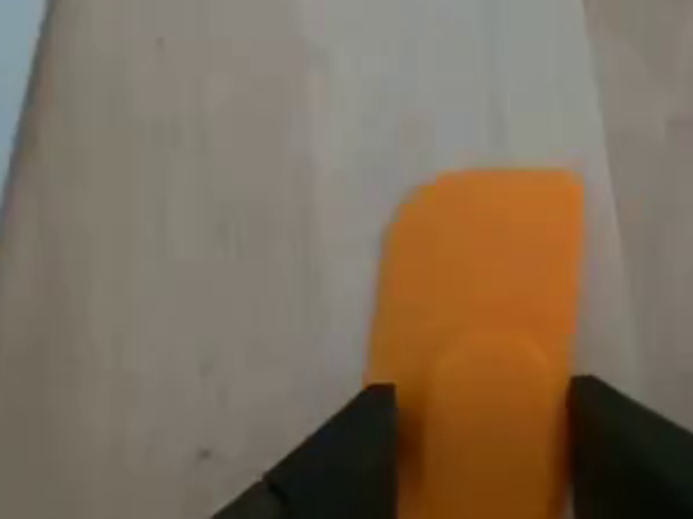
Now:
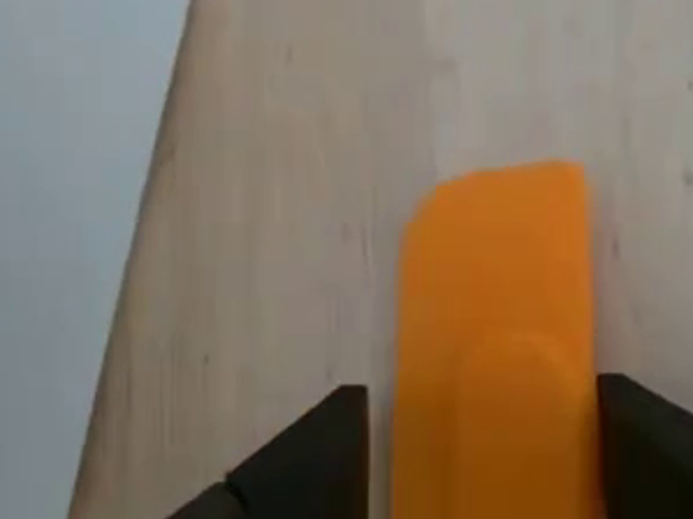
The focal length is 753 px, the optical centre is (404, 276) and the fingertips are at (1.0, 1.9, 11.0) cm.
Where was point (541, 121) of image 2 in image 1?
[416, 119]
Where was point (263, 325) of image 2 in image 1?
[139, 327]
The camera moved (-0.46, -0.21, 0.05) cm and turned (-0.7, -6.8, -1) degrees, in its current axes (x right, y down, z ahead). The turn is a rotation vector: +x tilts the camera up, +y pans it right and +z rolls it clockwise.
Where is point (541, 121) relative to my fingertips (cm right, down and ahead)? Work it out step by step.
Match in image 1: (416, 119)
Lens distortion: small
With the camera's turn undone = (416, 119) rotated by (0.7, 6.8, 1) degrees = (509, 109)
Shift in x = 509 - 541 = -32 px
Pixels from centre = 509 - 404 = 105 px
Depth = (focal length * move right - pixels from centre * move ahead) / shift = (753 * (-0.46) - 105 * 0.05) / (-32) = (-346.38 - 5.25) / (-32) = -351.63 / (-32) = 11.0 cm
Right of the camera = (x - centre x) * depth / focal length = (541 - 404) * 11.0 / 753 = 2.0 cm
Down from the camera = (y - centre y) * depth / focal length = (121 - 276) * 11.0 / 753 = -2.3 cm
Offset = (right, down, depth) - fingertips = (2.0, -2.3, 11.0) - (1.0, 1.9, 11.0) = (1.0, -4.2, 0.0) cm
Would closing now pinch that exact spot? no
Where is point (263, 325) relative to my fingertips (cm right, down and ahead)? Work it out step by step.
Match in image 1: (139, 327)
Lens distortion: small
With the camera's turn undone = (139, 327) rotated by (0.7, 6.8, 1) degrees = (235, 312)
Shift in x = 235 - 263 = -28 px
Pixels from centre = 235 - 404 = -169 px
Depth = (focal length * move right - pixels from centre * move ahead) / shift = (753 * (-0.46) - (-169) * 0.05) / (-28) = (-346.38 - (-8.45)) / (-28) = -337.93 / (-28) = 12.1 cm
Right of the camera = (x - centre x) * depth / focal length = (263 - 404) * 12.1 / 753 = -2.3 cm
Down from the camera = (y - centre y) * depth / focal length = (325 - 276) * 12.1 / 753 = 0.8 cm
Offset = (right, down, depth) - fingertips = (-2.3, 0.8, 12.1) - (1.0, 1.9, 11.0) = (-3.3, -1.1, 1.1) cm
Would closing now pinch that exact spot? maybe
